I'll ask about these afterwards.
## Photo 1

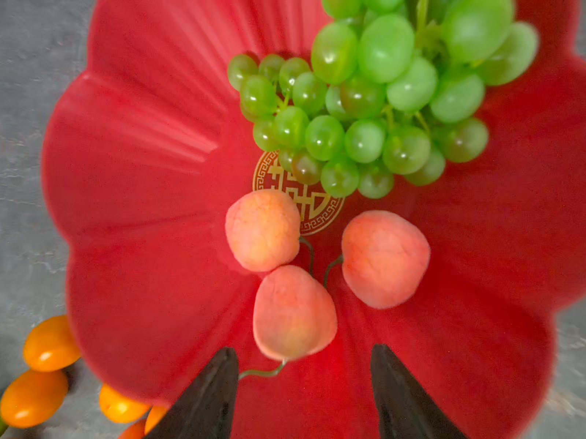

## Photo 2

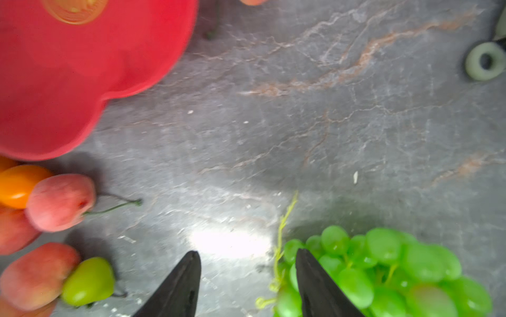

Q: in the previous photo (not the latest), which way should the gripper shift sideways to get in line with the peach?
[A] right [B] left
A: [A]
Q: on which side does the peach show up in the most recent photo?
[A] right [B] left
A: [B]
